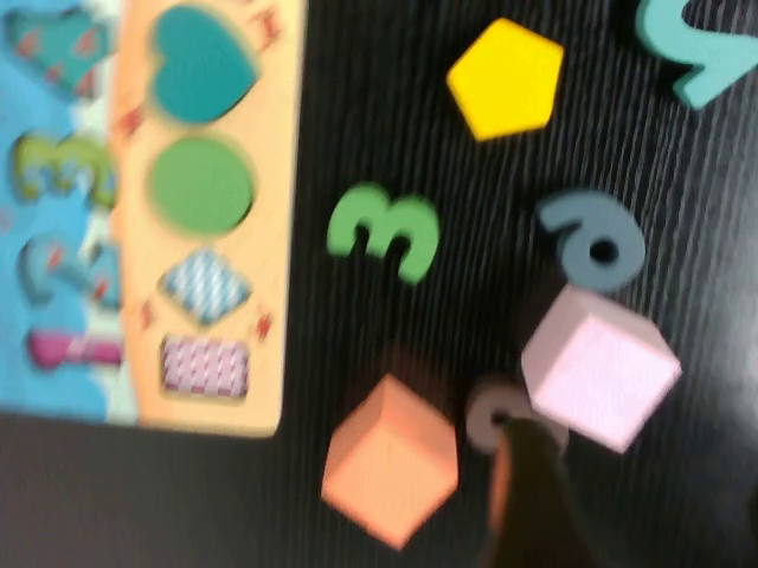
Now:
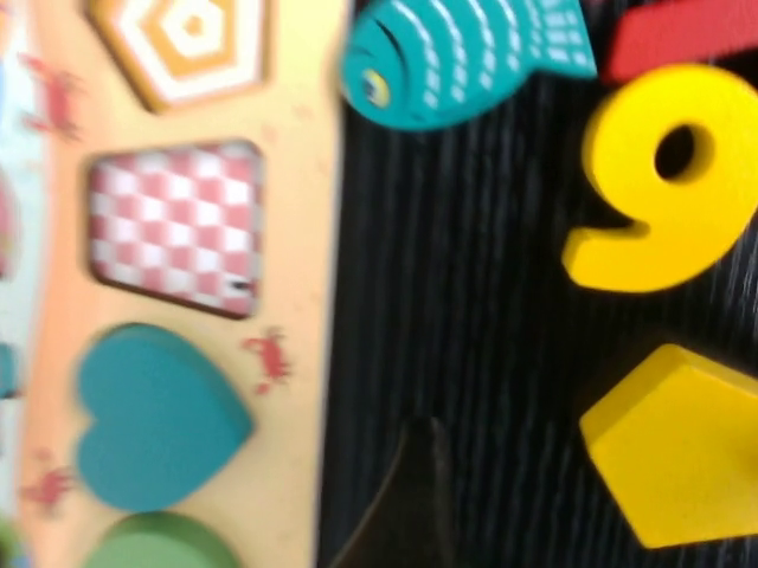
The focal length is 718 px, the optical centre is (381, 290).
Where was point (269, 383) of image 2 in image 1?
[267, 46]
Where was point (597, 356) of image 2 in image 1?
[458, 27]
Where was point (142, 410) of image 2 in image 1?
[191, 60]
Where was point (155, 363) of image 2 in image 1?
[198, 30]
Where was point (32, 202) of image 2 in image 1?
out of view
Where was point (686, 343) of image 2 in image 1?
[507, 18]
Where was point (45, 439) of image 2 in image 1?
[128, 85]
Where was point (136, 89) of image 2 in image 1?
out of view
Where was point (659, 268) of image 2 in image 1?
out of view
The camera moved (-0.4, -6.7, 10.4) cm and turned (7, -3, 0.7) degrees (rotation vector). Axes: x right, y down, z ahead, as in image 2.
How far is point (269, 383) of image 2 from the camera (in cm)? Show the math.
In image 1: (267, 46)
Lens distortion: small
With the camera's turn undone = (267, 46) rotated by (-7, 3, -0.7) degrees = (306, 143)
Parallax in y = 143 - 383 = -240 px
Pixels from centre = 143 - 290 = -147 px
Depth = (focal length × move down - pixels from centre × move ahead) / parallax = (718 × (-6.7) - (-147) × 10.4) / (-240) = (-4810.6 - (-1528.8)) / (-240) = -3281.8 / (-240) = 13.7 cm
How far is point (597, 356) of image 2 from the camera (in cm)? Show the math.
In image 1: (458, 27)
Lens distortion: small
With the camera's turn undone = (458, 27) rotated by (-7, 3, -0.7) degrees = (490, 120)
Parallax in y = 120 - 356 = -236 px
Pixels from centre = 120 - 290 = -170 px
Depth = (focal length × move down - pixels from centre × move ahead) / parallax = (718 × (-6.7) - (-170) × 10.4) / (-236) = (-4810.6 - (-1768)) / (-236) = -3042.6 / (-236) = 12.9 cm
